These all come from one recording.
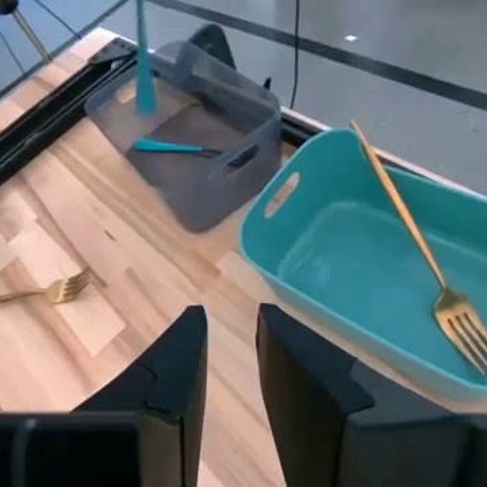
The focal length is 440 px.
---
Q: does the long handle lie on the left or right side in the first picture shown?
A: right
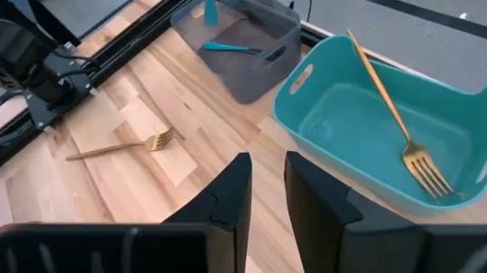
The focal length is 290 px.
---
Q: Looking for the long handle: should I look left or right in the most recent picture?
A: right
